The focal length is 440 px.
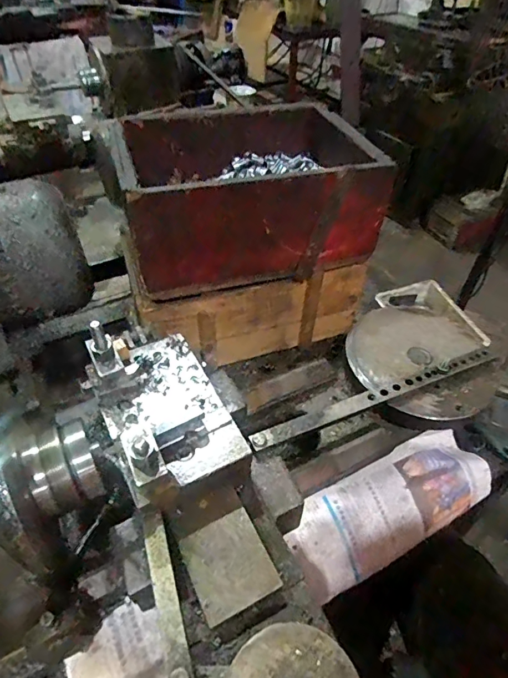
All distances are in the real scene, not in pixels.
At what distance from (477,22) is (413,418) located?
221.9 centimetres

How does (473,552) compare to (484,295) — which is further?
(484,295)

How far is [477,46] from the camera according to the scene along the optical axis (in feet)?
6.617

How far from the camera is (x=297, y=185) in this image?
55.0 cm

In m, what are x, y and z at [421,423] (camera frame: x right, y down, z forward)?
(0.200, 0.101, 0.527)

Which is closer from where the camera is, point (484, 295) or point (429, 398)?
point (429, 398)

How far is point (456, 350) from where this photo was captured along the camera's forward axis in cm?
57.7

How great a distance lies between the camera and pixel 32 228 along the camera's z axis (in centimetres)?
56.0

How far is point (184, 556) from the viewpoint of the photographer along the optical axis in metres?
0.387

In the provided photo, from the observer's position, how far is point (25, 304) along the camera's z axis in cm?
57.8

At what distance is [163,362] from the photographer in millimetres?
487

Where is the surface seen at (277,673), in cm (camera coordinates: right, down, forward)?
(1.7, 24.4, 32.0)

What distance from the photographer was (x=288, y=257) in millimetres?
624

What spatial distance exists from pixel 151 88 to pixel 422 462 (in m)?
1.093

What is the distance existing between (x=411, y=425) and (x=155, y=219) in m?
0.395

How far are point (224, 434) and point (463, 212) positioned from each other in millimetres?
2335

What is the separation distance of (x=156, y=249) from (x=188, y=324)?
13.5 cm

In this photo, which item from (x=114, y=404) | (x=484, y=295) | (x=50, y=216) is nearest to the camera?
(x=114, y=404)

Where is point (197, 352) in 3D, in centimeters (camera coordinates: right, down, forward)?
(-8.9, 2.0, 68.8)

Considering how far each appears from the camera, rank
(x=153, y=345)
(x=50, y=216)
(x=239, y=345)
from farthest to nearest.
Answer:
(x=239, y=345), (x=50, y=216), (x=153, y=345)

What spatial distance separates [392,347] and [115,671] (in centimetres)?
48.1

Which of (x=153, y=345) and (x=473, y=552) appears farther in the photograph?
(x=473, y=552)

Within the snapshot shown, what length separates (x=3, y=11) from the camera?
2177mm
